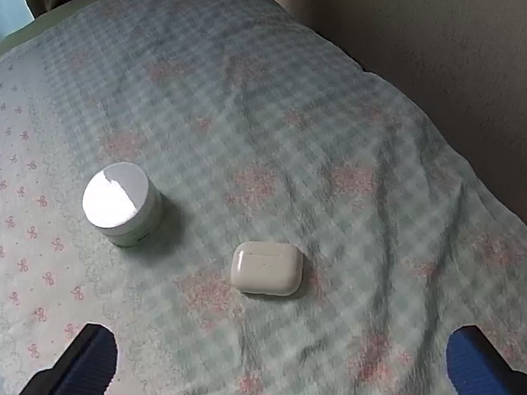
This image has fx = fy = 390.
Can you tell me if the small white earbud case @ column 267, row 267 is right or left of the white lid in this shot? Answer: right
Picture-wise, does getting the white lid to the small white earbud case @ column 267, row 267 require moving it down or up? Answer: down
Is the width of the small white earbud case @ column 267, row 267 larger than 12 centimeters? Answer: no
